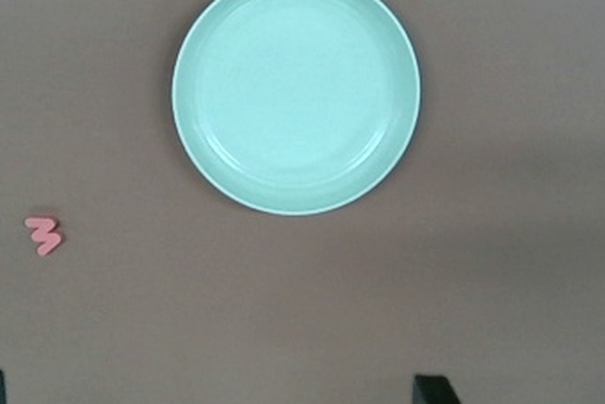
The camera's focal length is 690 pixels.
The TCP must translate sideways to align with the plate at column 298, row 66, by 5 cm right.
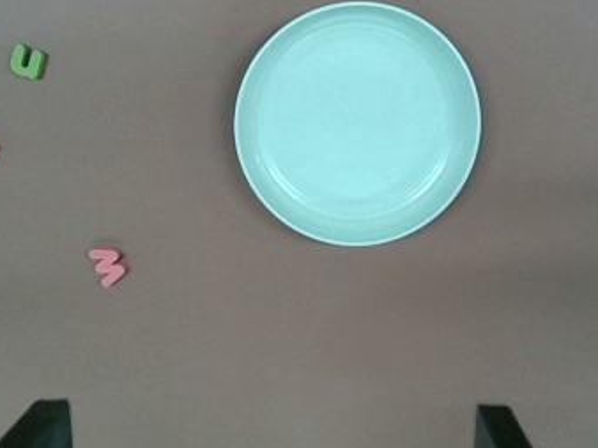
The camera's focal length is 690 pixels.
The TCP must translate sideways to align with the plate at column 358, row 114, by 4 cm right.
